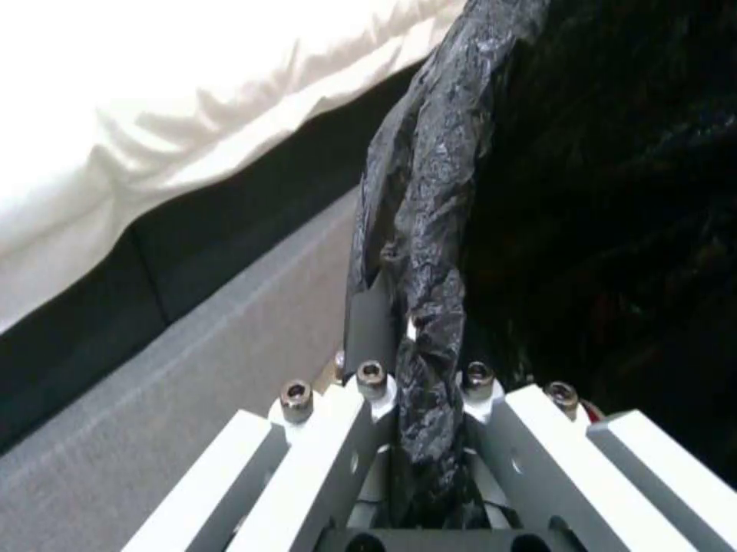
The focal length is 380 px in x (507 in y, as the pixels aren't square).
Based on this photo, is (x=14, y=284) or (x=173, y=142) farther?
(x=173, y=142)

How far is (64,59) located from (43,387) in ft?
0.753

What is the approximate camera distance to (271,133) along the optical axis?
1.410 ft

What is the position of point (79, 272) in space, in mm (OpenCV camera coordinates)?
(-250, -5, 319)

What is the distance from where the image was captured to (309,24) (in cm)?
41.8

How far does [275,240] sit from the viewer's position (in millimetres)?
527

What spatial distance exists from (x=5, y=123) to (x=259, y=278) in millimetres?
282

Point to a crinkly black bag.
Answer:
[431, 229]

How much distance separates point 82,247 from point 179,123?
11.3 centimetres

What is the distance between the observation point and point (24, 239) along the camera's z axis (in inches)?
10.60

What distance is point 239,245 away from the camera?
1.588ft

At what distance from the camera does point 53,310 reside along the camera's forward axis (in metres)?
0.342

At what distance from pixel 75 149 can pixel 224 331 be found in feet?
0.739

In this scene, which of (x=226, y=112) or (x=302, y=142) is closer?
(x=226, y=112)

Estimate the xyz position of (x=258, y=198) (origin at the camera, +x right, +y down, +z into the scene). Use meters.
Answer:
(-0.146, -0.080, 0.487)

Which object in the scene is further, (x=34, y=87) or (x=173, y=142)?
(x=173, y=142)

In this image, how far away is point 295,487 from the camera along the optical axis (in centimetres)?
7.0

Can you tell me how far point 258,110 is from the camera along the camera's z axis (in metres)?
0.407
